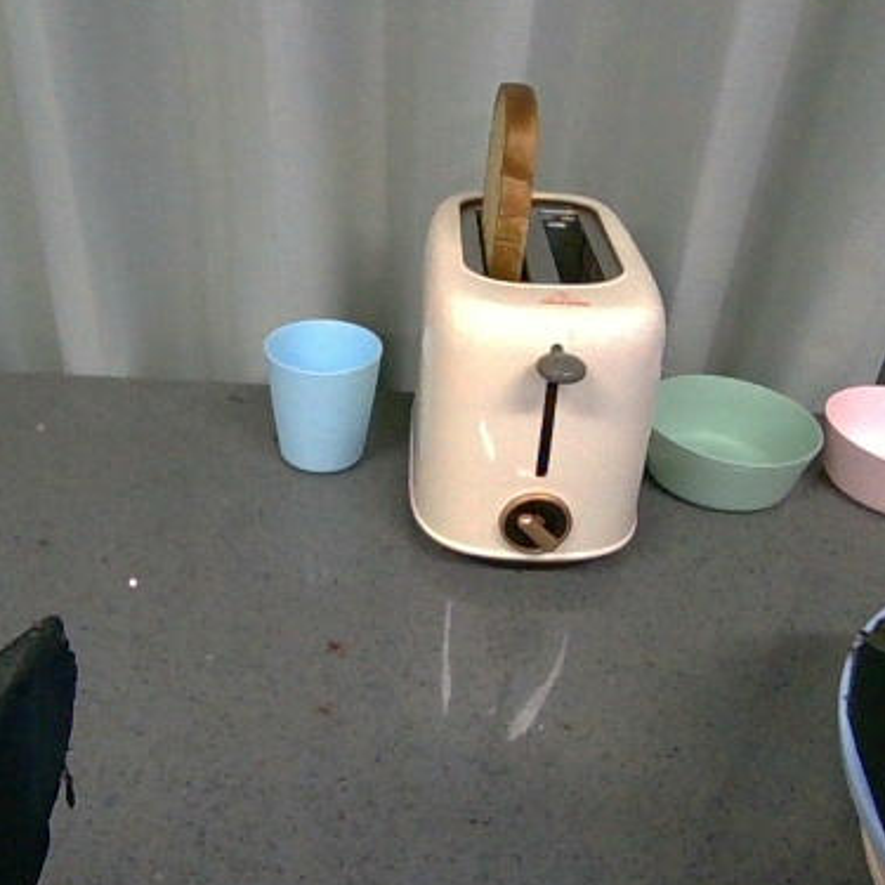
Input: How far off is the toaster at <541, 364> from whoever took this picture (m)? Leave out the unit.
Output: 0.466
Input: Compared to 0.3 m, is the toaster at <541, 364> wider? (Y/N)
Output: N
